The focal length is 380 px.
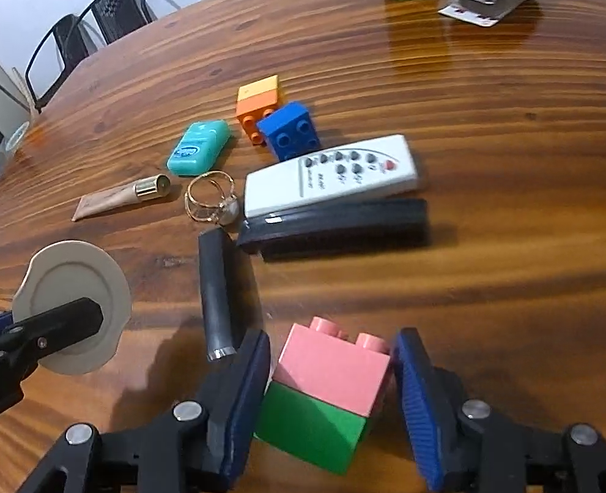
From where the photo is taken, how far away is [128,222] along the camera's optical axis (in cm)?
28.4

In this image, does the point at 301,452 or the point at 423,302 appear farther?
the point at 423,302

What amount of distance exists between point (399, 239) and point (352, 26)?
0.27 m

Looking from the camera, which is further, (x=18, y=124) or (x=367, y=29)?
(x=18, y=124)

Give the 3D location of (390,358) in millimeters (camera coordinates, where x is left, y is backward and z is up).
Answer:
(-25, -103, -32)

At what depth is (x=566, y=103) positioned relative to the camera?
0.679ft

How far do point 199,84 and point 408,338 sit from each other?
1.181 ft

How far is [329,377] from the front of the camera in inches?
4.00

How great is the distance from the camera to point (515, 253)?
17.1 centimetres

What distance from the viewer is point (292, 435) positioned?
98mm

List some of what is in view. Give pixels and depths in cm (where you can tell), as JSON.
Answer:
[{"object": "white remote", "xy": [331, 177], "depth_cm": 21.6}, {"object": "cosmetic tube", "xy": [123, 198], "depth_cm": 28.4}, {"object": "teal case", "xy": [198, 147], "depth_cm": 27.3}, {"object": "orange-yellow block", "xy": [258, 103], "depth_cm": 25.3}, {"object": "gold ring", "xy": [212, 198]}, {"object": "blue block", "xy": [290, 131], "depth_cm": 23.4}]

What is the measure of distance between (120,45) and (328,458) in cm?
77.6

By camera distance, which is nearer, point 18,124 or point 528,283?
point 528,283

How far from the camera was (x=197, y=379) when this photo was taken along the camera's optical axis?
0.19 meters

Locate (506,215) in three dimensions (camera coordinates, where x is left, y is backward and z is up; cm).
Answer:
(-11.1, -18.3, 1.7)

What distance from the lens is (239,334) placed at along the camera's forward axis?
7.13 inches

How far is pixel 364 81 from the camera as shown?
28.0cm

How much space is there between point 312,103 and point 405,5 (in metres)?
0.19
